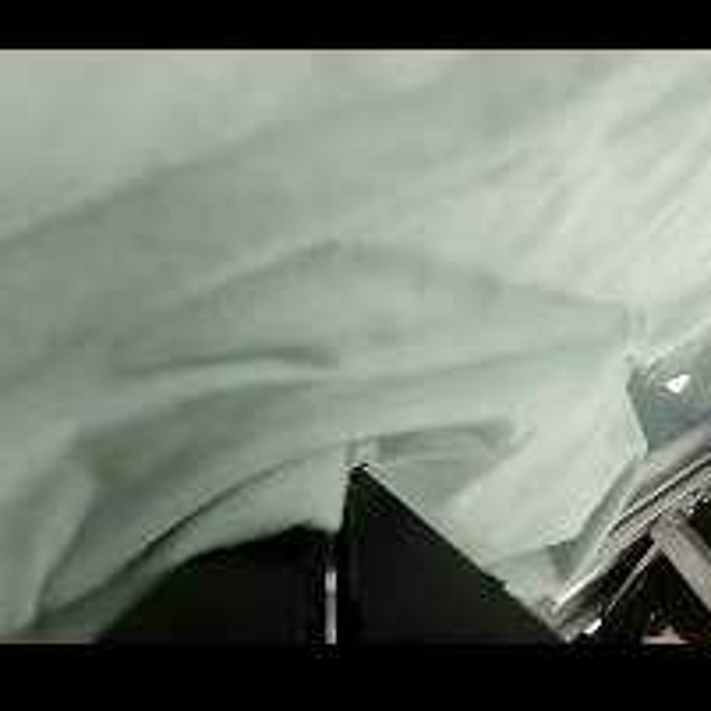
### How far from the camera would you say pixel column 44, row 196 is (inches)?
4.4 inches

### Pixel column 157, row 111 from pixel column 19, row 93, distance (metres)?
0.020 metres

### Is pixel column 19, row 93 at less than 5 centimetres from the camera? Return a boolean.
false

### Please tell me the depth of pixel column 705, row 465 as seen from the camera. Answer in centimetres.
57.4 centimetres

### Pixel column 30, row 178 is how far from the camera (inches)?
4.3 inches

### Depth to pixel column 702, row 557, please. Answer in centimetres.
53.0 centimetres

